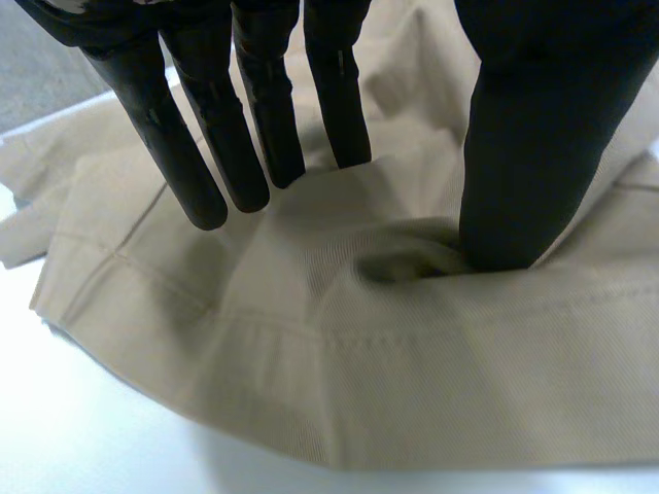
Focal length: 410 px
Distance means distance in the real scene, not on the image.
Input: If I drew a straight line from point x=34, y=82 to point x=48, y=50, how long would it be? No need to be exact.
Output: 5 centimetres
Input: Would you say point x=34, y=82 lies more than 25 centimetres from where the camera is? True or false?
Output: true
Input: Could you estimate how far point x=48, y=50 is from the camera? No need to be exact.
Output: 60 centimetres
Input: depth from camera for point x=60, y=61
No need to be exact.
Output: 61 centimetres
